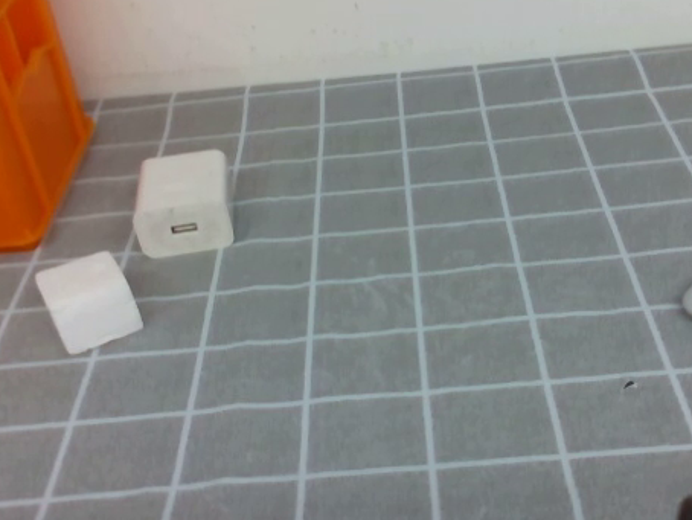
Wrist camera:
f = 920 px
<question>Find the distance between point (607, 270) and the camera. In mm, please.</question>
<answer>442 mm</answer>
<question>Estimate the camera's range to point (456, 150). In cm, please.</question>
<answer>55.4 cm</answer>
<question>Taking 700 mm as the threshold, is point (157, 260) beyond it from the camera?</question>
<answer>no</answer>
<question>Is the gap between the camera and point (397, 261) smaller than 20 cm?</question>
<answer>no</answer>
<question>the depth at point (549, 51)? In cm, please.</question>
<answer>64.2 cm</answer>
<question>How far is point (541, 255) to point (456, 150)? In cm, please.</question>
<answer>11.9 cm</answer>
